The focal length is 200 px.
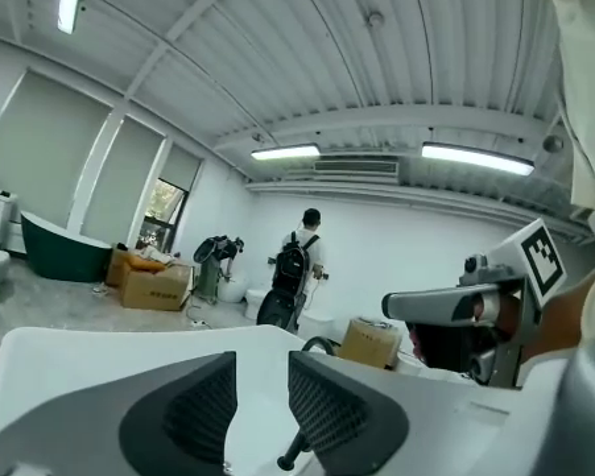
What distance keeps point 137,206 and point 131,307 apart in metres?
1.76

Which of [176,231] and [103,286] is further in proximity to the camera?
[176,231]

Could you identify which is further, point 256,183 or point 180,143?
point 256,183

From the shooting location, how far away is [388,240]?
3104mm

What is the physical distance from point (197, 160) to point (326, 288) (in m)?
3.34

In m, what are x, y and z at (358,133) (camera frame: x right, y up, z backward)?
(0.787, 1.312, -2.426)

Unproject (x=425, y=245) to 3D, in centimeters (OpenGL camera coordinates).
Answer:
(192.1, -8.1, -283.9)

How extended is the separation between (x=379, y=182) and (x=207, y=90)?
104.82 inches

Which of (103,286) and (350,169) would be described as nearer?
(103,286)

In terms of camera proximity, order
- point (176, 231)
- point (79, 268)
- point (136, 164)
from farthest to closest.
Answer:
point (176, 231) > point (136, 164) > point (79, 268)

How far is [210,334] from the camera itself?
2.807ft

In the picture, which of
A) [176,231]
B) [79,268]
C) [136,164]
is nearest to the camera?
[79,268]

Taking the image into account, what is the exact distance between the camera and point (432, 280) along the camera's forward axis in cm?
266.2

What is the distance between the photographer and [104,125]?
6.161 ft

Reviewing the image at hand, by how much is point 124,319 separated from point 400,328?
11.109ft

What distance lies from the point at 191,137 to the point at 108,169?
5.075 feet

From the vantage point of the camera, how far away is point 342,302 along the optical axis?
3.12m

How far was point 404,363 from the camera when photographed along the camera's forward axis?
6.498 ft

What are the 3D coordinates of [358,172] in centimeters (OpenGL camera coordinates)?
(89.6, 96.5, -290.7)

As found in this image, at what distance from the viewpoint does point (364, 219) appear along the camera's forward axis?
336.1 cm

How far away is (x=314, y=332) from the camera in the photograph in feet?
8.10

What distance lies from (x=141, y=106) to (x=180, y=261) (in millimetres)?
2581

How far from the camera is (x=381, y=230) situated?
319.2cm
